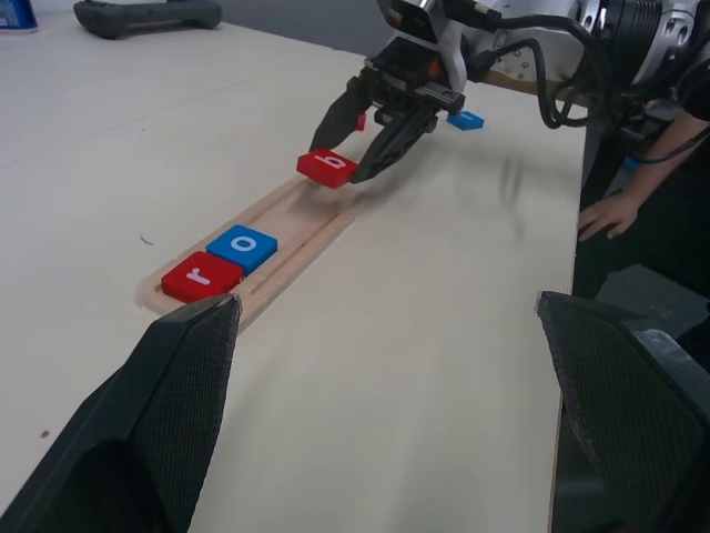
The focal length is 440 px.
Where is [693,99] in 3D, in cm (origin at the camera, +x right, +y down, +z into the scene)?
(22.1, -11.2, 27.8)

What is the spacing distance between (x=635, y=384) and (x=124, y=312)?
19.9 cm

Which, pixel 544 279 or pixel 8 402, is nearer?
pixel 8 402

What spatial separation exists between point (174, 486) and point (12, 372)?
146 millimetres

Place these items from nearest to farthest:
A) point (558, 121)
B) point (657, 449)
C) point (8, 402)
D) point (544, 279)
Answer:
point (657, 449)
point (8, 402)
point (544, 279)
point (558, 121)

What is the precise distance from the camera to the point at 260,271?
0.216 meters

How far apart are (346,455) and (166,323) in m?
0.103

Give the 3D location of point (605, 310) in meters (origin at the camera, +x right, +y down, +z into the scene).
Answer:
(0.048, 0.007, 0.082)

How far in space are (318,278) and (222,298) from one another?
13.3cm

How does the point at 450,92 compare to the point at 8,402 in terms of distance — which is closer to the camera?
the point at 8,402

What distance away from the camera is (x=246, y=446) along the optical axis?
0.505 ft

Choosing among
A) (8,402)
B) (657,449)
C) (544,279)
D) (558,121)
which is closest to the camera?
(657,449)

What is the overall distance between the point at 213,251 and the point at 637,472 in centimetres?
18.9

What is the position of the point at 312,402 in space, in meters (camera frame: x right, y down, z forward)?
(-0.017, 0.052, 0.171)

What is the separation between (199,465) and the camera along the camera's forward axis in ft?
0.247

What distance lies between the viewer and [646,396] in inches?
2.61

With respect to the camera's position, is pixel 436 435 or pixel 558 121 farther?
pixel 558 121

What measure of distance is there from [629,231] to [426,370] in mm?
910

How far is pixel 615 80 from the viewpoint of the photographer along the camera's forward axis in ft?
0.960

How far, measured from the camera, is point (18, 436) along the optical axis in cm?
15.0

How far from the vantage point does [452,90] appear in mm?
287

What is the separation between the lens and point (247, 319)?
19.7 centimetres

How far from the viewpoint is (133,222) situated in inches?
9.87
